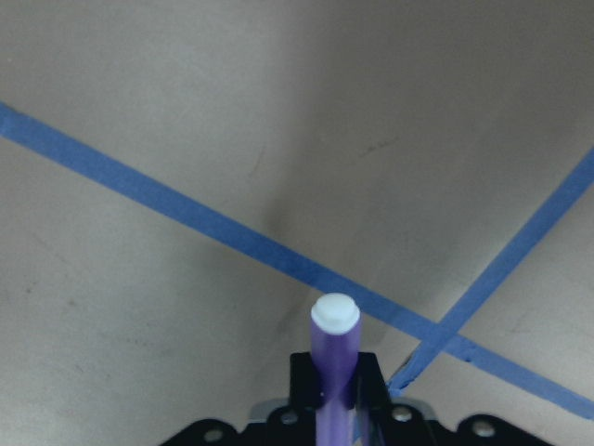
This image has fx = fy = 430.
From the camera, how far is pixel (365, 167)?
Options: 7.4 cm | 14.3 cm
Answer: 14.3 cm
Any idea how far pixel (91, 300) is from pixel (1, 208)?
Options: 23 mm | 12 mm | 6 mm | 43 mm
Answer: 43 mm
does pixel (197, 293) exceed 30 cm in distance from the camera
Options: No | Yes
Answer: No
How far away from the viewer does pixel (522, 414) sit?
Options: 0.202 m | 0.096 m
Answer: 0.202 m
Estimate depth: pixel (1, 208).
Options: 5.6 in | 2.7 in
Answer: 5.6 in
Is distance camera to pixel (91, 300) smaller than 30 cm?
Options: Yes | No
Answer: Yes
